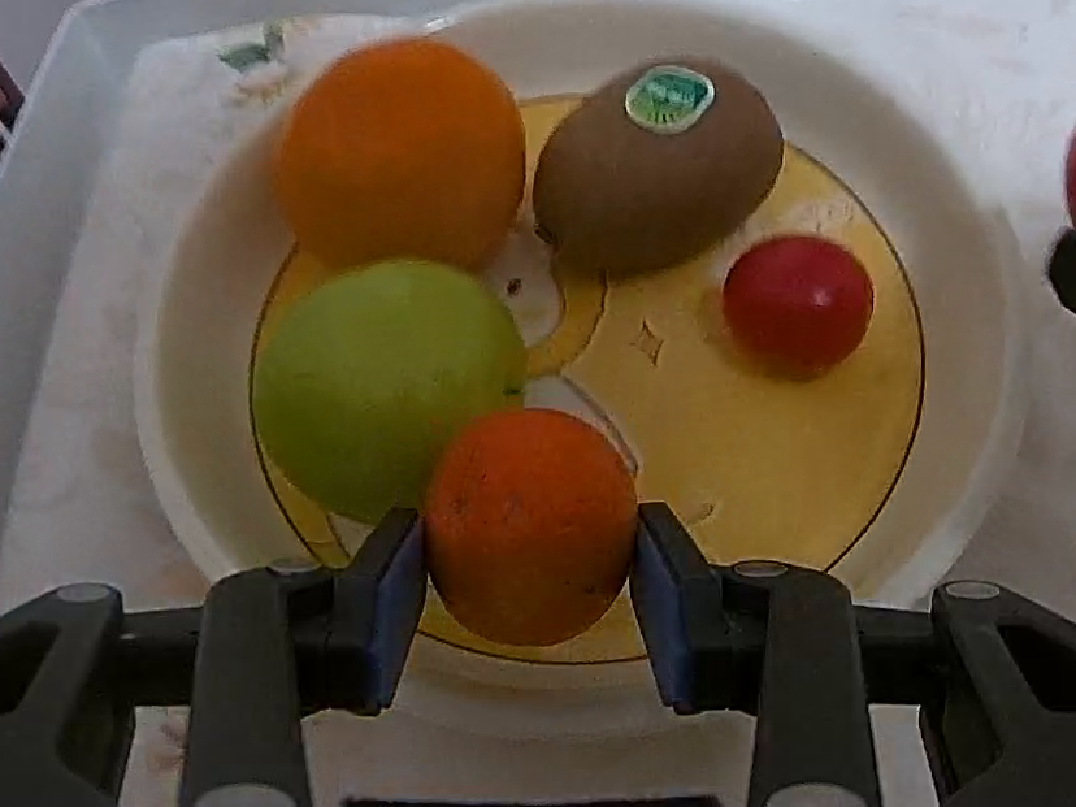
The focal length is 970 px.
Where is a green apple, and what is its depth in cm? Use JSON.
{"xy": [380, 365], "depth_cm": 17.7}
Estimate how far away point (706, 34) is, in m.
0.258
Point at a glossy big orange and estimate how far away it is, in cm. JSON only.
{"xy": [400, 155], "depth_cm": 21.3}
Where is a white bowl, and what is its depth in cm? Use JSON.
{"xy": [552, 43], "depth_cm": 27.0}
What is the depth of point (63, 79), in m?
0.280
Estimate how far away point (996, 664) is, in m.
0.079
